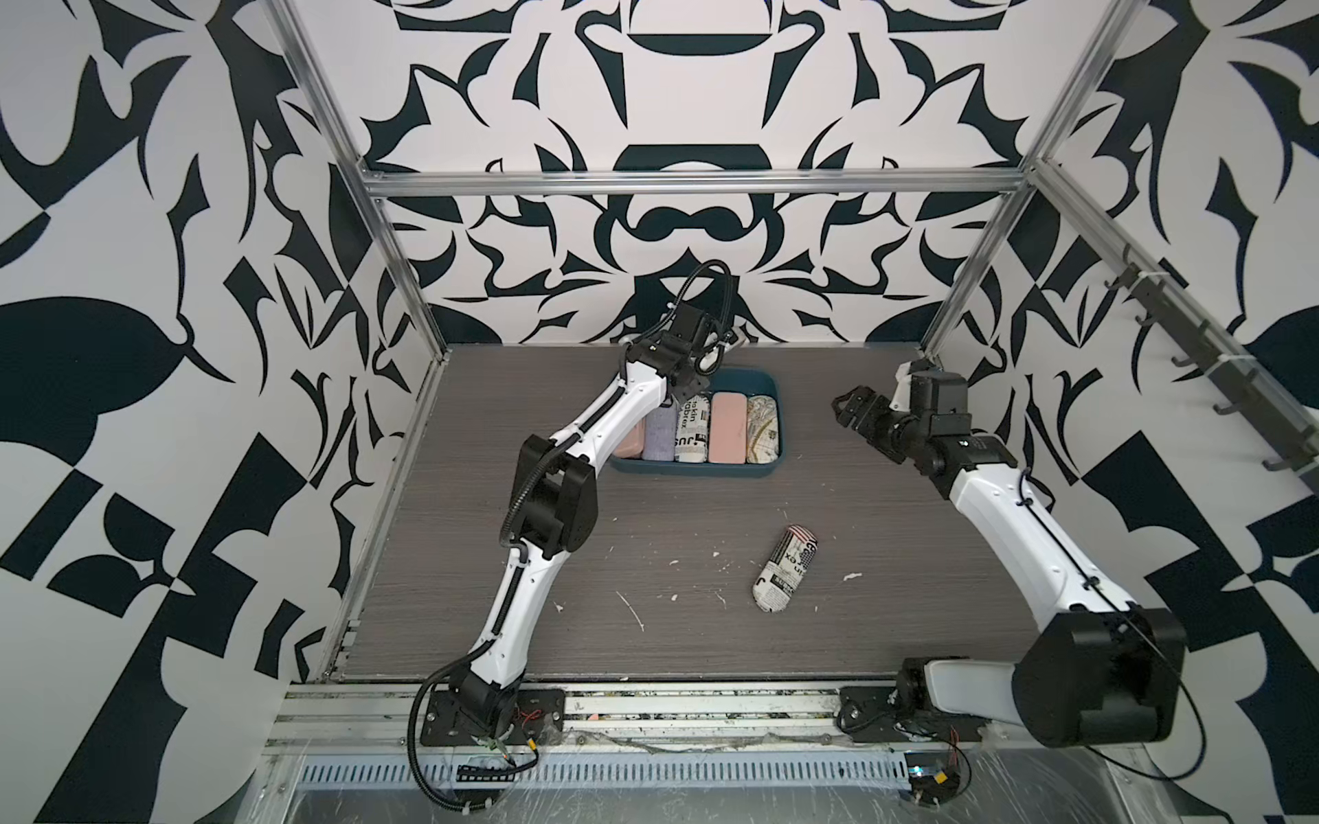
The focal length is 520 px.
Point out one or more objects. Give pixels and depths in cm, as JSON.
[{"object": "text print glasses case", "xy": [691, 437], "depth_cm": 98.4}, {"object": "map print glasses case", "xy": [762, 415], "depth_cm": 101.5}, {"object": "aluminium frame back crossbar", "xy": [372, 181], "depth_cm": 93.1}, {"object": "white slotted cable duct", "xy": [659, 770], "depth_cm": 71.8}]
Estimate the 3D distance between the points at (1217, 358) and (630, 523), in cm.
83.1
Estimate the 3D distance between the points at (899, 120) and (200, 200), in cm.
102.6
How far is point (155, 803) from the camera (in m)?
0.57
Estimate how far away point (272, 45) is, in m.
0.76
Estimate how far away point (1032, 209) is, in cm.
96.1
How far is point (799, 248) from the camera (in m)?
1.08
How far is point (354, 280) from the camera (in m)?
0.94
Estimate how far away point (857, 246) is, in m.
1.08
